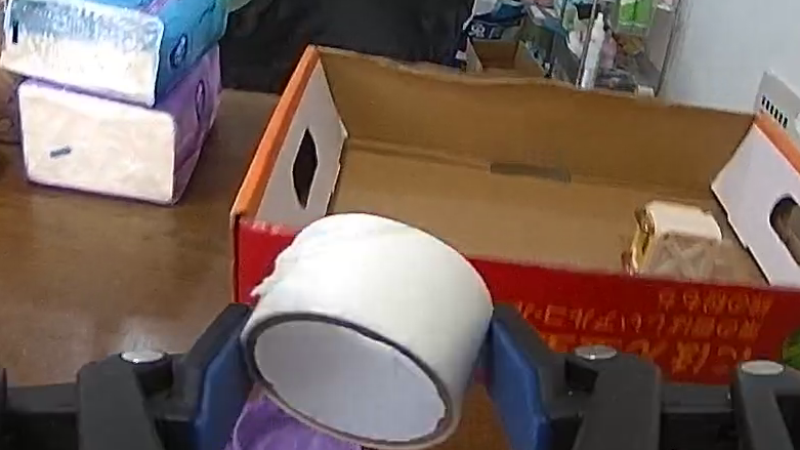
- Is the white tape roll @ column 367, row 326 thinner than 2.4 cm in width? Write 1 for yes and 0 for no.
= 0
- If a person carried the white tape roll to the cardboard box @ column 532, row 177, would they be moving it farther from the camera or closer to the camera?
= farther
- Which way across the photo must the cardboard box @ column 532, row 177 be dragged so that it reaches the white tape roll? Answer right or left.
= left
